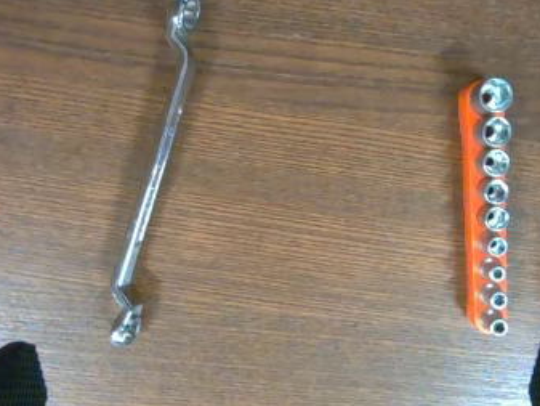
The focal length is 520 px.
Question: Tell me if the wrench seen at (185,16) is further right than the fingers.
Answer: no

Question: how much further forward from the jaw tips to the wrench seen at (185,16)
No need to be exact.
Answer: roughly 7 in

